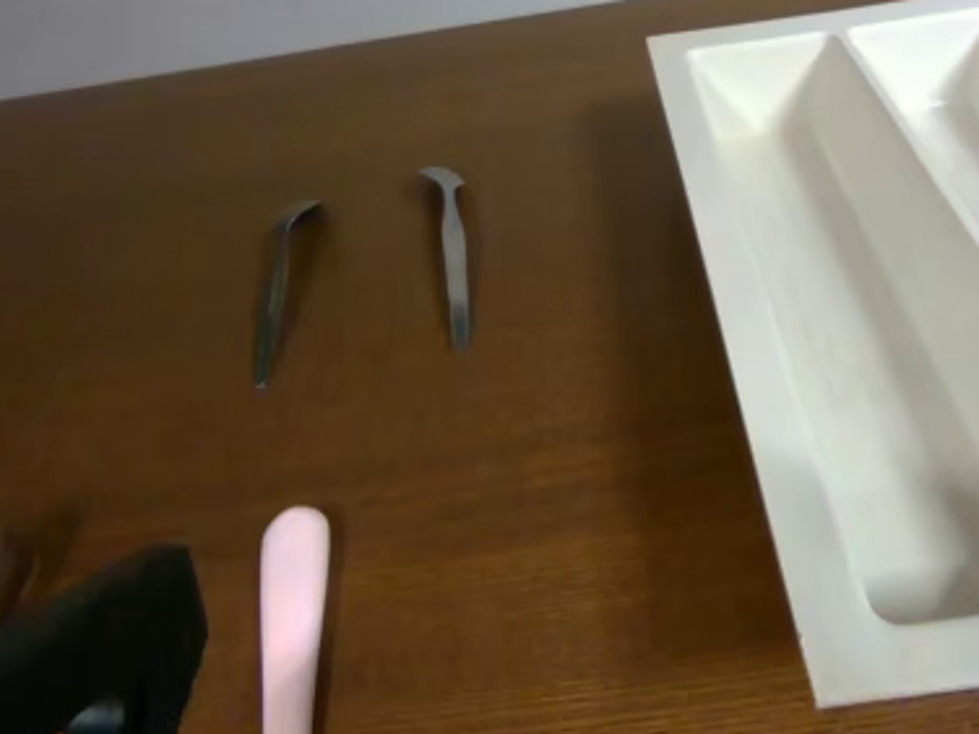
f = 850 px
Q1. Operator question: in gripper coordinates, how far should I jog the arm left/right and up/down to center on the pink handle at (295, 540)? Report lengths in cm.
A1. Move 10.1 cm to the left and 12.2 cm down.

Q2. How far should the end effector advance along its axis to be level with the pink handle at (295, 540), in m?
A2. That'd be 0.138 m.

